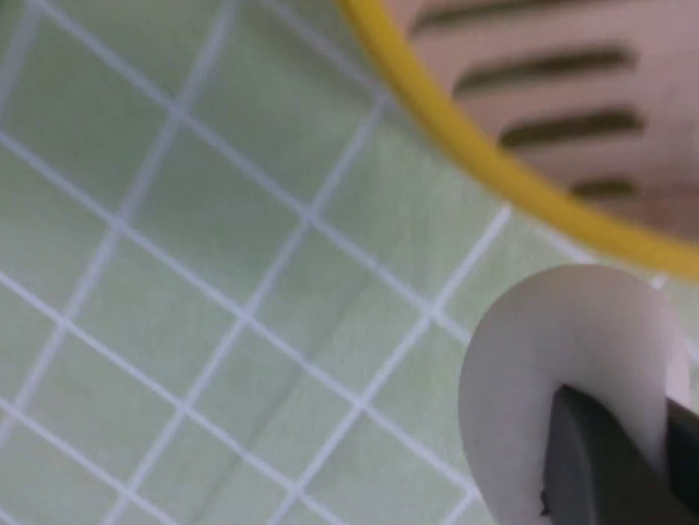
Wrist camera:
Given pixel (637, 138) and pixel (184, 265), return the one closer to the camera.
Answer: pixel (637, 138)
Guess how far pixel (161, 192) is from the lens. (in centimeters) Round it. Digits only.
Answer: 21
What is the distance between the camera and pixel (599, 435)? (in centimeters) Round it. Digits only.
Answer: 9
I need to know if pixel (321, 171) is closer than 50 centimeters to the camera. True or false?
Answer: true
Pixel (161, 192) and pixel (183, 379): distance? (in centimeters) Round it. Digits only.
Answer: 6
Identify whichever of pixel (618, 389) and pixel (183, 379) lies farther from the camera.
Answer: pixel (183, 379)
